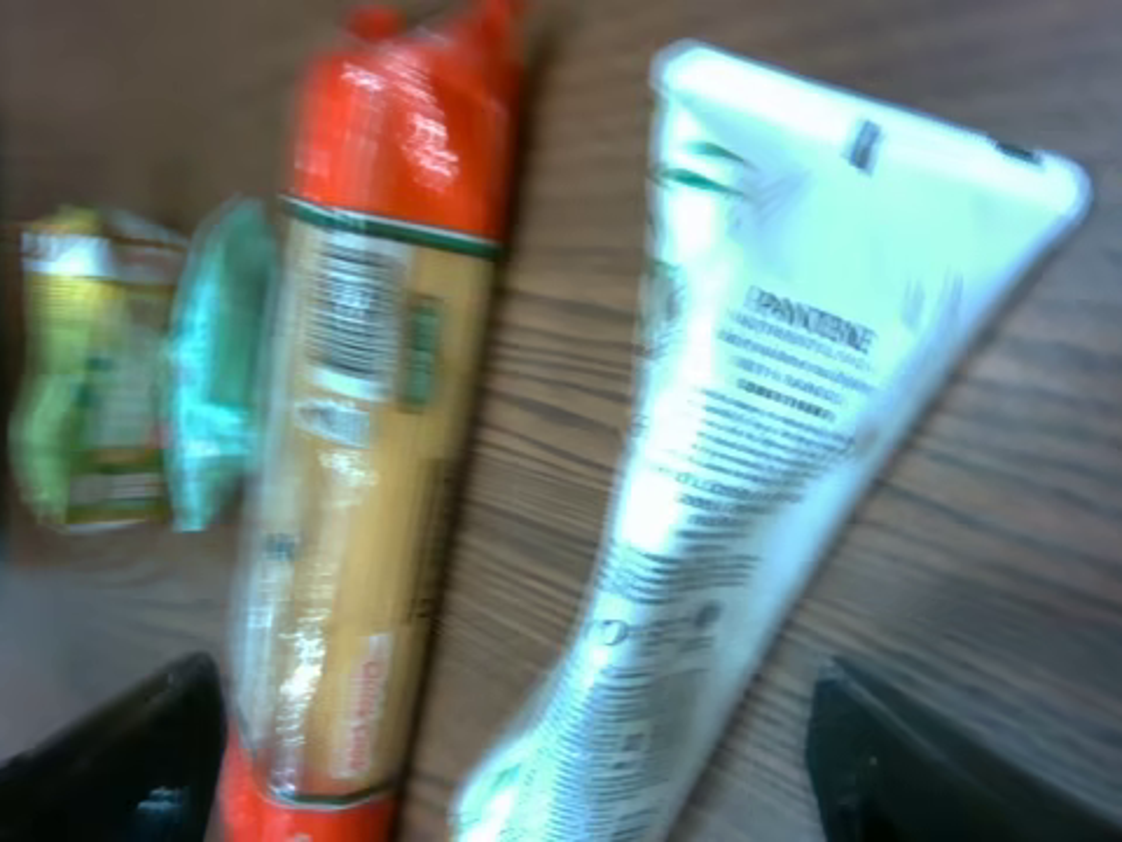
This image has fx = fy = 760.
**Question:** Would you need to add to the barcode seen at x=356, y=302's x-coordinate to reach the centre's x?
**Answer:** yes

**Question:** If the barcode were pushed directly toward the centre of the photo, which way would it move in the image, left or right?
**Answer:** right

